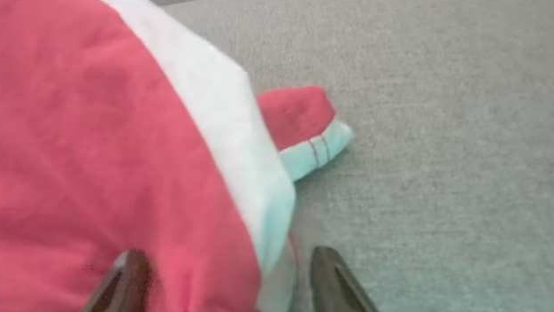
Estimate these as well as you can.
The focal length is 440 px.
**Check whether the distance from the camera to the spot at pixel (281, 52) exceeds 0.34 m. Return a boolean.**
False

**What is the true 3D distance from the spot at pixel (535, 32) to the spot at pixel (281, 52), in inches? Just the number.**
3.9

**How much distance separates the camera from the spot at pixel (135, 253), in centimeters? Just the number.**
9.8

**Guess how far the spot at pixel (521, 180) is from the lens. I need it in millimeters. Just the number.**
128

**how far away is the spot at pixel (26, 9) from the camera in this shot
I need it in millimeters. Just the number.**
118

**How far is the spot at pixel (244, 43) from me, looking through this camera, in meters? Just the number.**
0.212

